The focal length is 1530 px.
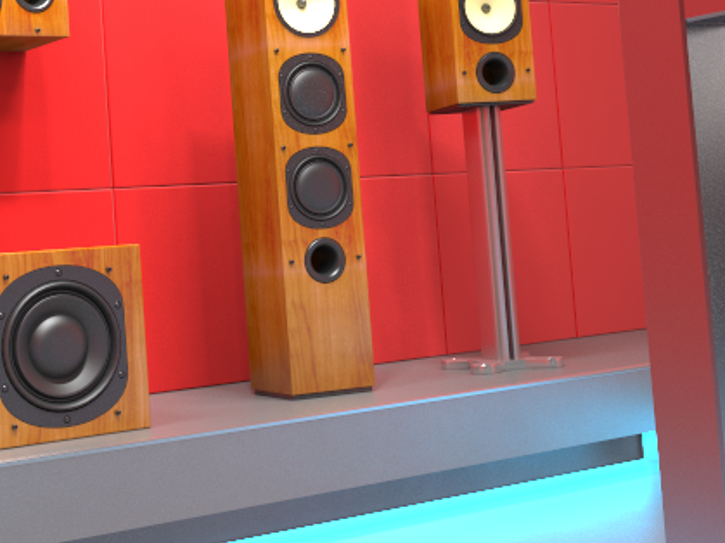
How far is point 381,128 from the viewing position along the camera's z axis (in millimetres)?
4166

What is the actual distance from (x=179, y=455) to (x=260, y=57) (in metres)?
0.97

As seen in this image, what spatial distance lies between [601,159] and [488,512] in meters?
1.68

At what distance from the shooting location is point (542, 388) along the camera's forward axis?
341cm

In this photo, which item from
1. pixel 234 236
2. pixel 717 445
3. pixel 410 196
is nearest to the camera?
pixel 717 445

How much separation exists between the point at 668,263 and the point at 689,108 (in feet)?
0.15

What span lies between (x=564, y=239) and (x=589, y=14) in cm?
70

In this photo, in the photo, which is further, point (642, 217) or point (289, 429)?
point (289, 429)

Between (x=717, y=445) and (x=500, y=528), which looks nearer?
(x=717, y=445)

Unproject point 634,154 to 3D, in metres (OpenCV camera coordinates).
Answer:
(0.08, -0.03, 0.46)

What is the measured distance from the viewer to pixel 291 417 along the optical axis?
302 centimetres

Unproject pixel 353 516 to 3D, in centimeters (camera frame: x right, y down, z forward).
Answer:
(-2, 52, 334)

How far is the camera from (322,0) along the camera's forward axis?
3410mm

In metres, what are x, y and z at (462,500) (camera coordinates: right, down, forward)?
(0.22, 0.50, 3.45)

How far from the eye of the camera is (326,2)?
3411mm

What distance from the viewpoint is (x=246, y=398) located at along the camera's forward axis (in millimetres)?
3473

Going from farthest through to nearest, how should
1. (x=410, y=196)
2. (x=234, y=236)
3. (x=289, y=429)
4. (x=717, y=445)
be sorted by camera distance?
(x=410, y=196), (x=234, y=236), (x=289, y=429), (x=717, y=445)

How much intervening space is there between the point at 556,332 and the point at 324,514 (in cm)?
143

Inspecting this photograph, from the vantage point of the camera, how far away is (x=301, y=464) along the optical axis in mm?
3024

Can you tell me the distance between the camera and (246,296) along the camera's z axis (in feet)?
11.6

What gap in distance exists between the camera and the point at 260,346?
11.5ft

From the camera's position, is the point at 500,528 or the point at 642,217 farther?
the point at 500,528

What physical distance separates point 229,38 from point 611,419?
4.03 ft
